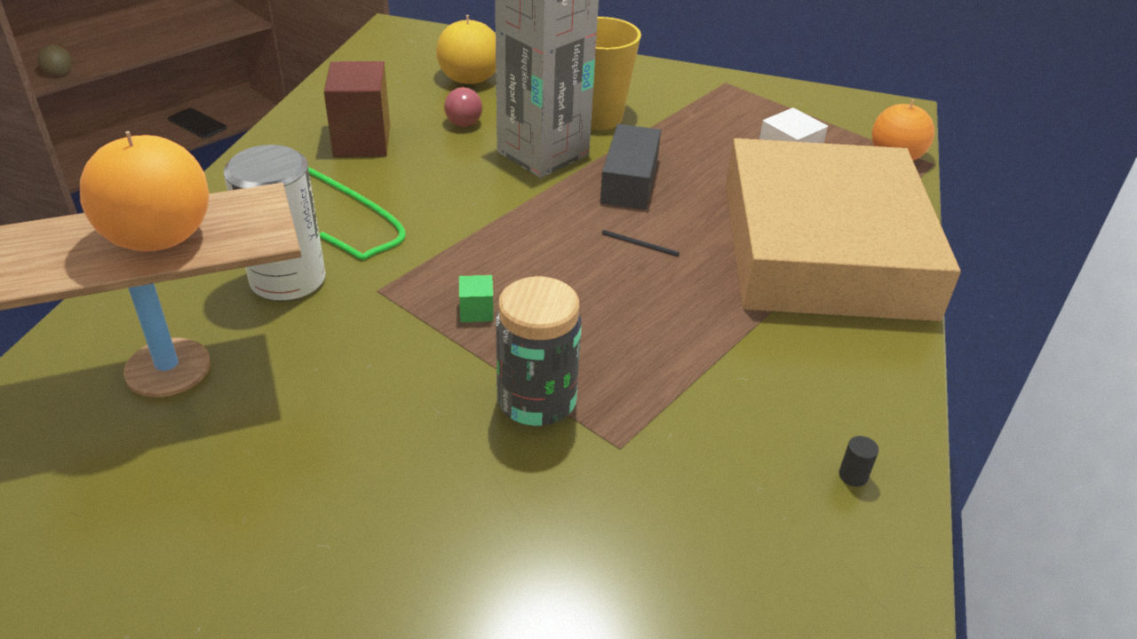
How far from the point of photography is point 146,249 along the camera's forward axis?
0.65 metres

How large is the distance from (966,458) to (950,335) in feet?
1.12

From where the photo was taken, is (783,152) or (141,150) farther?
(783,152)

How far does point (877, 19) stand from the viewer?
3151 millimetres

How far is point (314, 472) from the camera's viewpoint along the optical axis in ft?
2.25

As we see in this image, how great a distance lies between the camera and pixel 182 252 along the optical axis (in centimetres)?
66.7

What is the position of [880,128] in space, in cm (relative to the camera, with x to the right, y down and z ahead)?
(33.6, -20.6, 102.1)

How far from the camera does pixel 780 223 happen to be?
0.85 metres

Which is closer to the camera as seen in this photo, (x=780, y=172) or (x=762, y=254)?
(x=762, y=254)

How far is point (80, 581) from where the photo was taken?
2.000ft

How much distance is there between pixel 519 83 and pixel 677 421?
1.323 ft

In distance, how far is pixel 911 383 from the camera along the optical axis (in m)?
0.78

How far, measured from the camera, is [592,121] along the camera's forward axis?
1.07 metres

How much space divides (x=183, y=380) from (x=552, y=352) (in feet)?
0.98

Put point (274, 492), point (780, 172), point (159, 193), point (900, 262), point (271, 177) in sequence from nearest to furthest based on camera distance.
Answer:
point (159, 193), point (274, 492), point (271, 177), point (900, 262), point (780, 172)

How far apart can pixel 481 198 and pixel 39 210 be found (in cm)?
130.9

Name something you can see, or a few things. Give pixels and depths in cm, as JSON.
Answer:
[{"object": "block", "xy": [357, 108], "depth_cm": 97.5}]

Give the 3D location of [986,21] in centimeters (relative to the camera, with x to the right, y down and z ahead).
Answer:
(139.8, -99.7, 317.5)
